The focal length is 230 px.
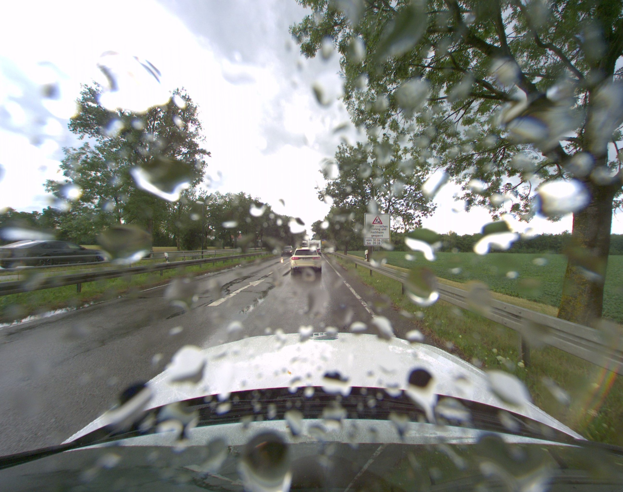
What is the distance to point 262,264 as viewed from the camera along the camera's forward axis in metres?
19.3

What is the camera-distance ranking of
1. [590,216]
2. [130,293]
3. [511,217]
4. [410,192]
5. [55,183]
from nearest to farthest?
[590,216] → [130,293] → [511,217] → [410,192] → [55,183]

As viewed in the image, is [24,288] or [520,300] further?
[520,300]

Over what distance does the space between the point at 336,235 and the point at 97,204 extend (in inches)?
1295

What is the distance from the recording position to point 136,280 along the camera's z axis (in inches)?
383

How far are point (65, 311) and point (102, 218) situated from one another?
25.6 metres

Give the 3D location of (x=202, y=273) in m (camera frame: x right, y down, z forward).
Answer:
(-6.61, 1.67, 13.63)

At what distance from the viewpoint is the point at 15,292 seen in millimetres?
5653

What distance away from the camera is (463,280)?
1843 cm

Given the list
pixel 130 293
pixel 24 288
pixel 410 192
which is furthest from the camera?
pixel 410 192

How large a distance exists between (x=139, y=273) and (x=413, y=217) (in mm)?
22200

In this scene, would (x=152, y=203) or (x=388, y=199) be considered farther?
(x=152, y=203)

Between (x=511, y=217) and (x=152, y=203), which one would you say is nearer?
(x=511, y=217)

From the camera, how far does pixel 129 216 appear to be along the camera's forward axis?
32.9 m

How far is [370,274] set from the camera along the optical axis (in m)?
10.9

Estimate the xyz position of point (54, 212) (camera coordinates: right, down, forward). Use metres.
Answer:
(-89.41, -10.81, 79.65)

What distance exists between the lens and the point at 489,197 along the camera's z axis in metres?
10.7

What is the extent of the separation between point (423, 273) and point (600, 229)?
18409mm

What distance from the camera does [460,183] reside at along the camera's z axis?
10494 mm

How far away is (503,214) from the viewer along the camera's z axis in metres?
10.2

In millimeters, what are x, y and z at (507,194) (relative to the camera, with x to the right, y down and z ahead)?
(8215, -2130, 9971)

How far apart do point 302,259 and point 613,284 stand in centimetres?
2218

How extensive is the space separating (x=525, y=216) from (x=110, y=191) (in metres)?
35.1
